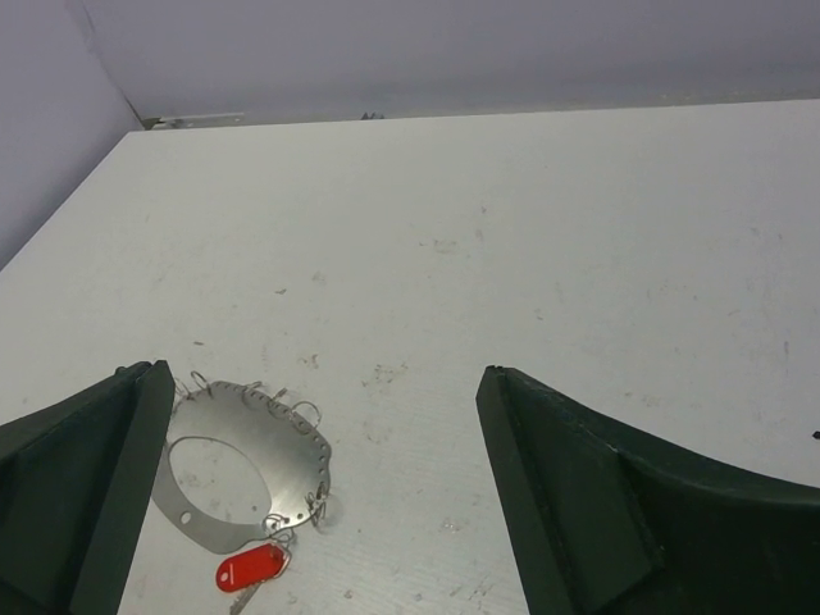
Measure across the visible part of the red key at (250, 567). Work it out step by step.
True size ~ 5.2 cm
Edge pixels: (216, 580), (286, 554)
Apparent size = sqrt((286 - 216)**2 + (580 - 554)**2) = 75 px
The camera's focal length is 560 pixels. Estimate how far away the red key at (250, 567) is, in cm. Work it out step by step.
Depth = focal length * true size / apparent size = 560 * 5.2 / 75 = 38.8 cm
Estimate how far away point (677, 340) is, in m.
0.380
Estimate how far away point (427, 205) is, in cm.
55.4
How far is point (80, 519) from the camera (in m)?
0.097
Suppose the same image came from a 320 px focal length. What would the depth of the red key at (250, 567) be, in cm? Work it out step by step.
Depth = focal length * true size / apparent size = 320 * 5.2 / 75 = 22.2 cm
